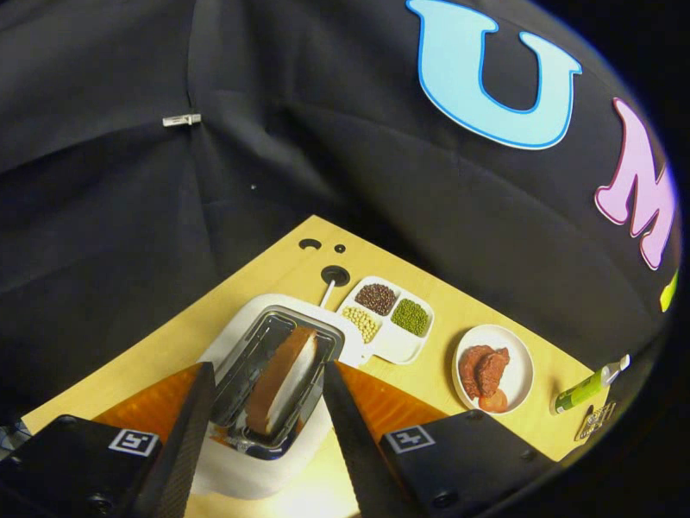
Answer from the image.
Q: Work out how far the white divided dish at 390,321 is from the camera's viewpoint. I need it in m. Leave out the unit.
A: 0.465
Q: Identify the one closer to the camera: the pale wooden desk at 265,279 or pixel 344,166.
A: pale wooden desk at 265,279
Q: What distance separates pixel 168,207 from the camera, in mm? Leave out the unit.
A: 639
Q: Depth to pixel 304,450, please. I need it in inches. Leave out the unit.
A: 6.4
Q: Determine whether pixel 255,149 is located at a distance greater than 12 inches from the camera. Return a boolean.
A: True
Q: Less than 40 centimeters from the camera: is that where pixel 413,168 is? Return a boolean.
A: False
